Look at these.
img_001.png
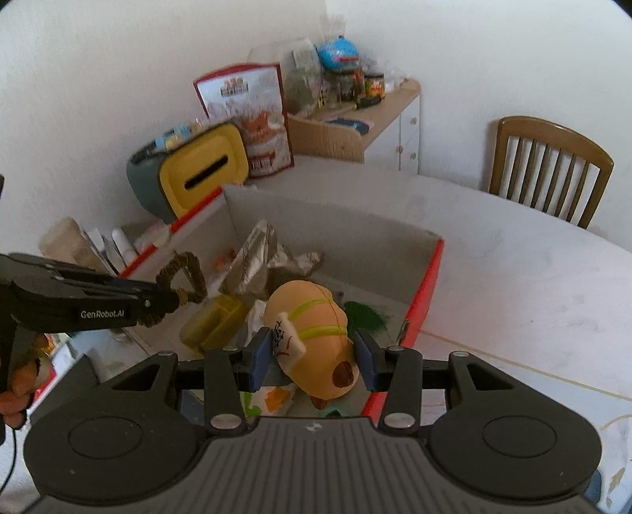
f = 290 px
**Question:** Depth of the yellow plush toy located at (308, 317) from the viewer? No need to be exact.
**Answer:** Approximately 14 centimeters.

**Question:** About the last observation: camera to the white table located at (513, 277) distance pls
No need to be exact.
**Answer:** Estimated at 32 centimeters.

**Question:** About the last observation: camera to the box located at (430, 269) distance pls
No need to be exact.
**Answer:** The camera is 22 centimeters from the box located at (430, 269).

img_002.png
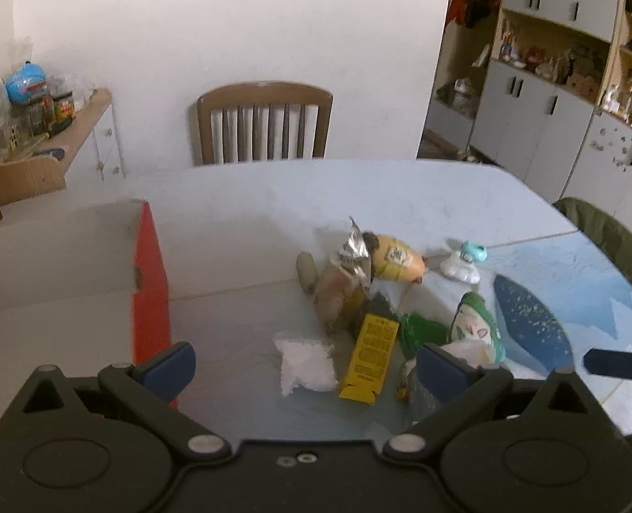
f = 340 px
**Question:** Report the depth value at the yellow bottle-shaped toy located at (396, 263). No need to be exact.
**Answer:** Close to 37 centimeters.

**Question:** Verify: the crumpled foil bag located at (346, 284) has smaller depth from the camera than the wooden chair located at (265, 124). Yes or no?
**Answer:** Yes.

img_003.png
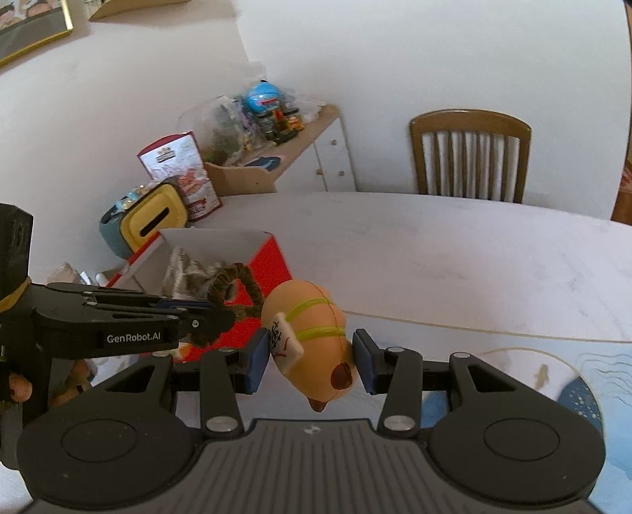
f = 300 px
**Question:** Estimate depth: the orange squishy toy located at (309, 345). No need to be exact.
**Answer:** That's 13 centimeters.

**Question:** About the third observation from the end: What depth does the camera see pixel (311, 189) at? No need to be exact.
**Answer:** 52 centimeters, roughly.

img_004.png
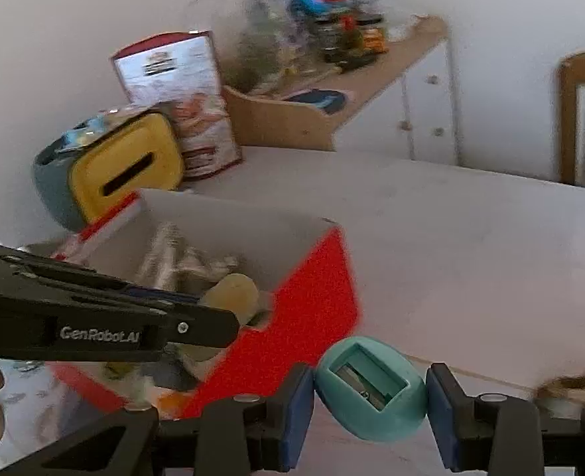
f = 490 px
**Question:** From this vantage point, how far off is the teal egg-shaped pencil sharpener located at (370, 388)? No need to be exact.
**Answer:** Around 13 centimeters.

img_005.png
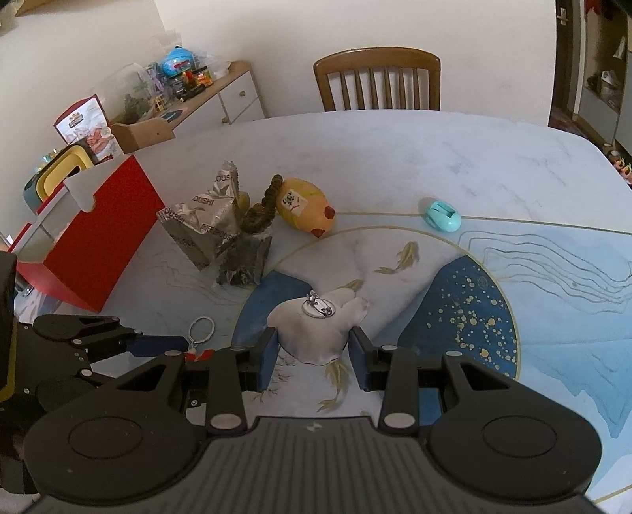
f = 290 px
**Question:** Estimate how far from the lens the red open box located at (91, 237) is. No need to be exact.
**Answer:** It's roughly 30 centimeters from the lens.

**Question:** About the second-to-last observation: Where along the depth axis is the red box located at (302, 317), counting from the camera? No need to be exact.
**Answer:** Around 38 centimeters.

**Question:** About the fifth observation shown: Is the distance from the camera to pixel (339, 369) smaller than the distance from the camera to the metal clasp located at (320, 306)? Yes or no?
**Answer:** No.

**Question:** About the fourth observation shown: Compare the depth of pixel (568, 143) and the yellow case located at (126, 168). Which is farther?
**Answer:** Pixel (568, 143), it's more distant.

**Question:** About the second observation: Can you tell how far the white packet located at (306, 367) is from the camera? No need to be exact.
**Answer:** It's about 30 centimeters away.

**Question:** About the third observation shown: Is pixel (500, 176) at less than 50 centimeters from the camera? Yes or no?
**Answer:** No.

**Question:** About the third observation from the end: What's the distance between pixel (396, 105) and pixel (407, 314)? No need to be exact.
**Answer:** Somewhere around 95 centimeters.

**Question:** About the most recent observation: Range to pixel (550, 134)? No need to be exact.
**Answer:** Pixel (550, 134) sits about 36 centimeters away.

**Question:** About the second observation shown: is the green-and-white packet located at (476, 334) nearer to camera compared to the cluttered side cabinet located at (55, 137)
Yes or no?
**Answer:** Yes.

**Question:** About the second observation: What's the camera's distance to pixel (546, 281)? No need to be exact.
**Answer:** It's 43 centimeters away.

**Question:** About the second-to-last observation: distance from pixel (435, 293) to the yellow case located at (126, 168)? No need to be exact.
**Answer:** Around 45 centimeters.

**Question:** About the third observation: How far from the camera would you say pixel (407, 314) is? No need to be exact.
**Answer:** Its depth is about 38 centimeters.

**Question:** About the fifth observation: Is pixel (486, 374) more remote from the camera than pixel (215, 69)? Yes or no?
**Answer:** No.

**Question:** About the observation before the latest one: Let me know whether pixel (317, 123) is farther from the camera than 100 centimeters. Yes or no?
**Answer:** No.

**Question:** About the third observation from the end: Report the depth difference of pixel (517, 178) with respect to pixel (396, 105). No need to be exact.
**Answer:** Close to -15 centimeters.

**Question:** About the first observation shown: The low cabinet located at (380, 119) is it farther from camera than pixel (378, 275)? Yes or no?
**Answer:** Yes.

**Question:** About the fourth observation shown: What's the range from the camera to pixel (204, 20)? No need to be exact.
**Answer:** 84 centimeters or so.

